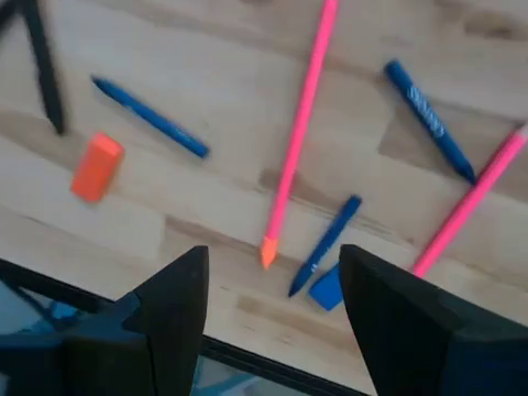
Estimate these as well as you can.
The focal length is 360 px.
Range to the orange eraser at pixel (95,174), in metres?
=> 0.250 metres.
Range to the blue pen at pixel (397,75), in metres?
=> 0.197 metres.
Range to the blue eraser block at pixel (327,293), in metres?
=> 0.250 metres.
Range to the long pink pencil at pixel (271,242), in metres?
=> 0.245 metres.
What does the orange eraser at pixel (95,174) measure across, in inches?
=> 0.9 inches.
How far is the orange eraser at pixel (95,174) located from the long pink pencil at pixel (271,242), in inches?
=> 5.2 inches.
